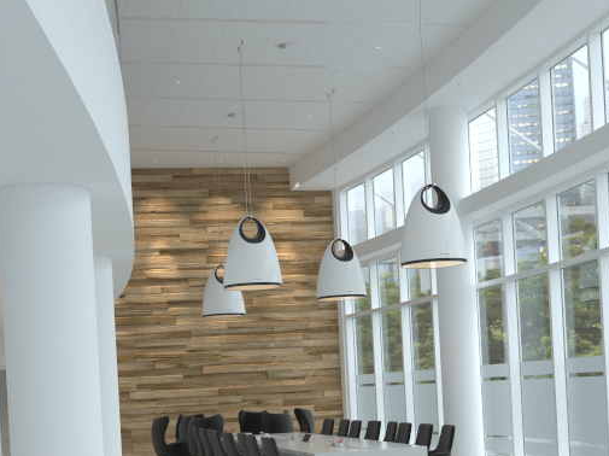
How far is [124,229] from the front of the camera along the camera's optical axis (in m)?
9.88

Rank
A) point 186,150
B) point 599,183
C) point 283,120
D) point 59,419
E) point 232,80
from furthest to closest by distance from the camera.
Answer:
1. point 186,150
2. point 283,120
3. point 232,80
4. point 599,183
5. point 59,419

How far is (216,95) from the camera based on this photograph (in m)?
19.1

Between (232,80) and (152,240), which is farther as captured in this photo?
(152,240)

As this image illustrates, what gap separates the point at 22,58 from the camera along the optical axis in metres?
4.91

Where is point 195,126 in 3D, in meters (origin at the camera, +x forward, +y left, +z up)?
(21.11, 2.09, 1.92)

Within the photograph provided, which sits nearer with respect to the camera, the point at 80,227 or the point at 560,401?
the point at 80,227

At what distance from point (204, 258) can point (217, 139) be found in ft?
11.3

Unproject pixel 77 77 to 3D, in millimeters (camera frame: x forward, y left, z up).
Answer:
(5505, 1130, 736)

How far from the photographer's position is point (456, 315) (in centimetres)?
1787

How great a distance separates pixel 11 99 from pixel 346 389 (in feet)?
64.7

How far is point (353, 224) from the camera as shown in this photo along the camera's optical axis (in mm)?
24818

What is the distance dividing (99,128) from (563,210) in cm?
1065

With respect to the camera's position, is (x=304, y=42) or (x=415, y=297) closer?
(x=304, y=42)

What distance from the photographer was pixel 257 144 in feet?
75.1

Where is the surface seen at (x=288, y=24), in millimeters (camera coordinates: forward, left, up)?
(15715, 222, 2827)

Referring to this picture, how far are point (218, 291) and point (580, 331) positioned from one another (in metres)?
8.32

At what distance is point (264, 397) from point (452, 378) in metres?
7.60

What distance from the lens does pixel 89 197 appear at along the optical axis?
7922 millimetres

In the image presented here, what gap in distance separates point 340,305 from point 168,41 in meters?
10.3

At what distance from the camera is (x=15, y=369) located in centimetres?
746

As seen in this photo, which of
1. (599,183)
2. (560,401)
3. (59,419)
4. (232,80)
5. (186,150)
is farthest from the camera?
(186,150)

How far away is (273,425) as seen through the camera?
65.7ft
